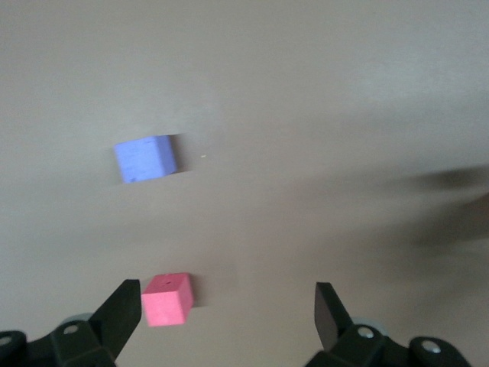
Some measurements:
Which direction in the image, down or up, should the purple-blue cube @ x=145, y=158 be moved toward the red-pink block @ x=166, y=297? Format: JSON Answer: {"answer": "down"}
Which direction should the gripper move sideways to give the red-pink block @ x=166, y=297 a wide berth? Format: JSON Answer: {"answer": "right"}
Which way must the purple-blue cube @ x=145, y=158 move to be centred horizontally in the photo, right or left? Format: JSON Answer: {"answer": "right"}
